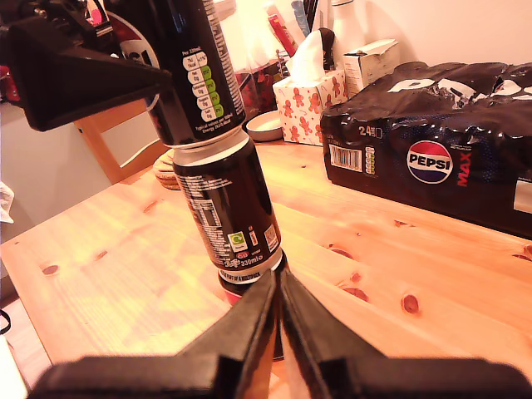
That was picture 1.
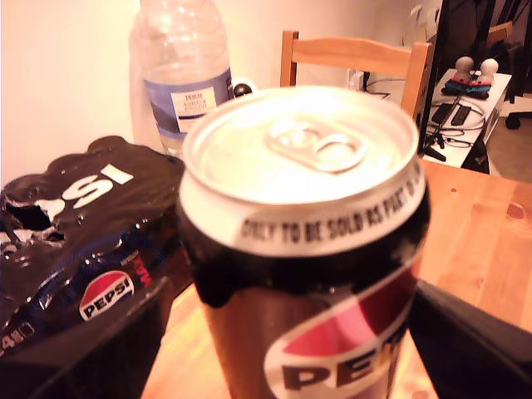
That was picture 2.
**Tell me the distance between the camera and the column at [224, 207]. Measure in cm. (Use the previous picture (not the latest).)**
About 26.8 cm

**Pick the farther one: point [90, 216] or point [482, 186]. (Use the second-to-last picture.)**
Point [90, 216]

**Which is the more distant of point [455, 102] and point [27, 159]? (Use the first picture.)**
Point [27, 159]

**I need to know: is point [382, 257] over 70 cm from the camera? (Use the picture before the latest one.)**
No

